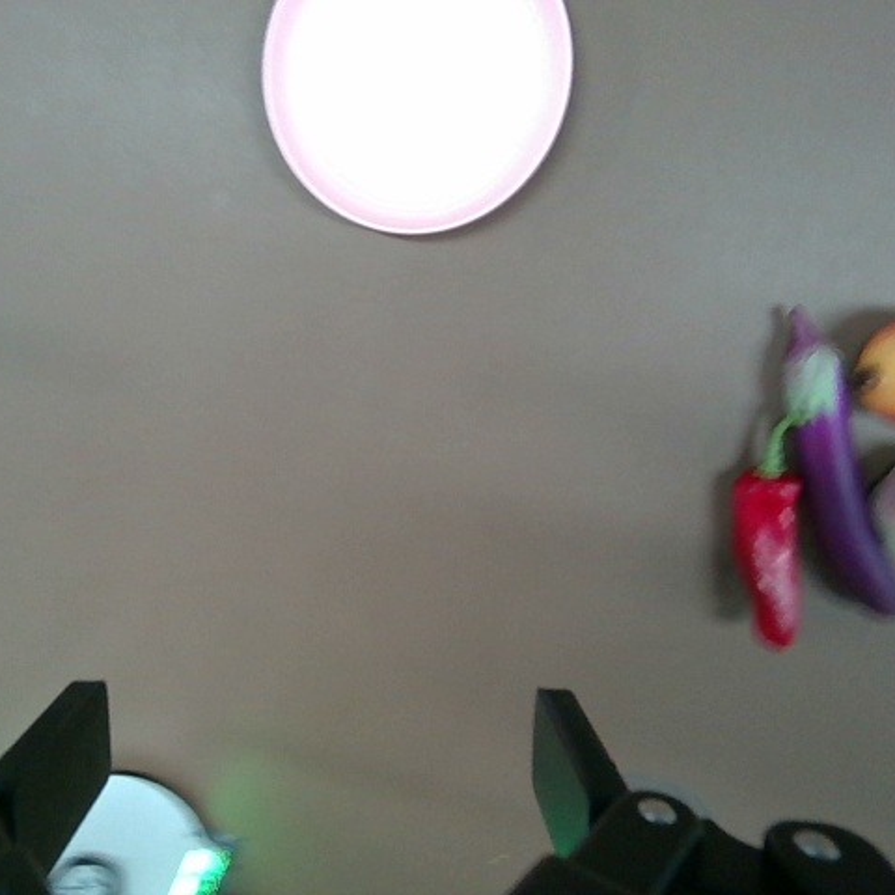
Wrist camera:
The pink plate @ [418, 103] — depth (centimetres)? No need to be exact. Leave out the unit.
48

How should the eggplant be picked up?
Grip it gently across the middle of its body, taking care not to knock the items beside it.

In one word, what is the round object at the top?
Plate

Where do I need to move, side to side and up and down, to be pointing at the pink plate @ [418, 103] (centimetres)? No need to be exact. Leave out the unit. Count right and up as positive.
(+4, +27)

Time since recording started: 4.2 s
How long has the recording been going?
4.2 seconds

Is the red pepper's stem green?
Yes, the red pepper has a green stem.

